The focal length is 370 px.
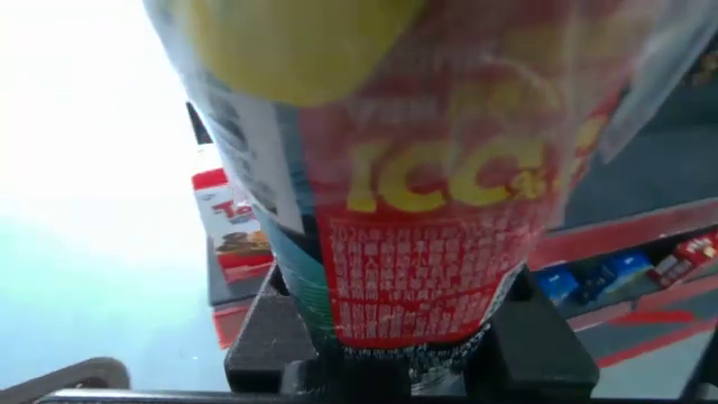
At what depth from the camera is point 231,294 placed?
0.344 meters

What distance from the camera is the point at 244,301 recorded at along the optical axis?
1.126 ft
